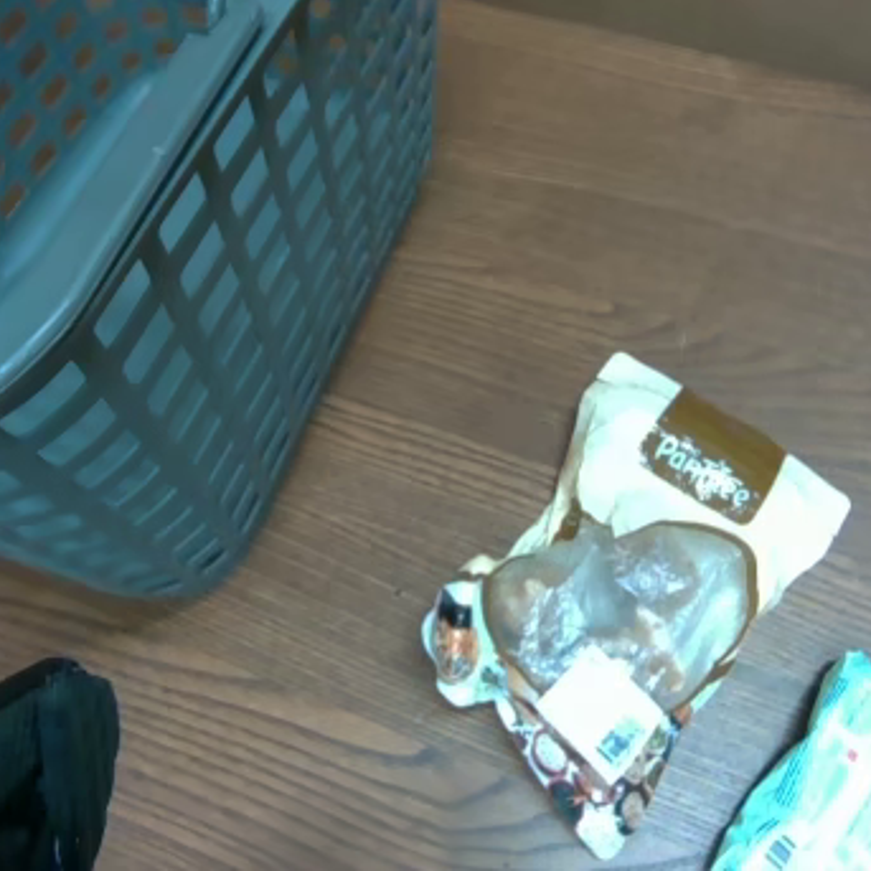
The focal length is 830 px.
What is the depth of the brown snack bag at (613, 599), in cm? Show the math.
Actual span ≈ 12.2 cm
Endpoints: (521, 537), (723, 674)
Span in pixels = √((723 − 521)² + (674 − 537)²) = 244 px
Distance from the camera = focal length × actual span / span in pixels = 830 × 12.2 / 244 = 41.5 cm
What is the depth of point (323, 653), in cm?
42.3
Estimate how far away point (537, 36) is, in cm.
65.1
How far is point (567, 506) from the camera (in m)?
0.433
